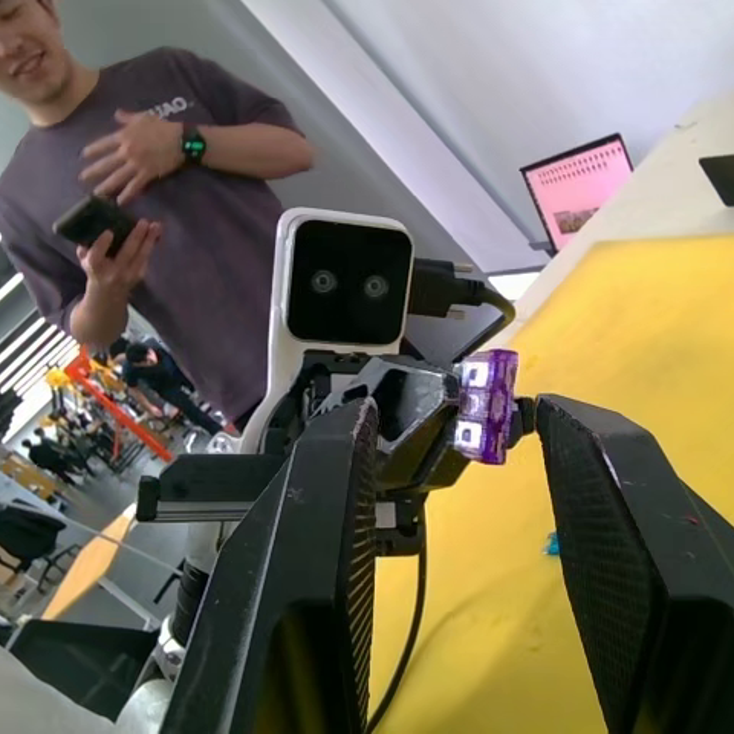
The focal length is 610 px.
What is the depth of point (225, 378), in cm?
101.4
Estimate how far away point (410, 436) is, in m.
0.107
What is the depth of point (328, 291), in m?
0.200
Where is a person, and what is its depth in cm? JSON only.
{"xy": [161, 201], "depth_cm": 93.3}
